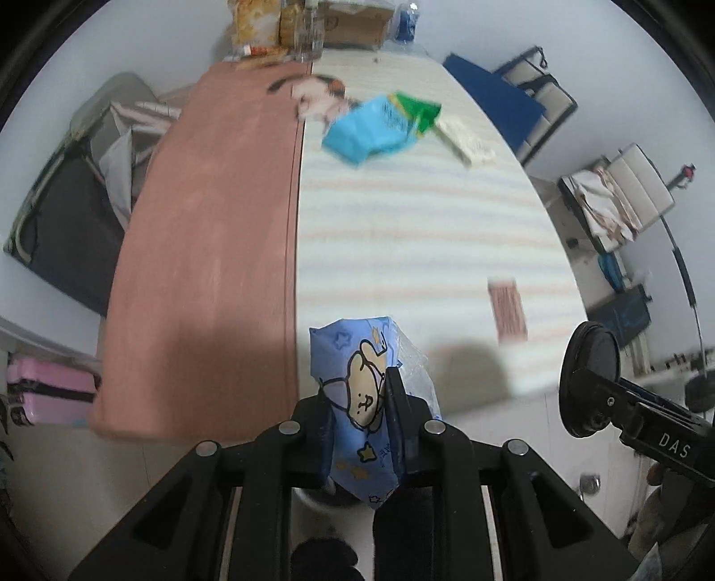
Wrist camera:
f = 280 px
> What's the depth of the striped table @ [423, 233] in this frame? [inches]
approx. 15.2 inches
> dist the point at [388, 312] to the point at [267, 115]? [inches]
approx. 18.7 inches
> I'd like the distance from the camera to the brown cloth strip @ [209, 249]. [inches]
approx. 13.2 inches
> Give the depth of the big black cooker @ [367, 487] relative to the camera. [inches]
no big black cooker in this image
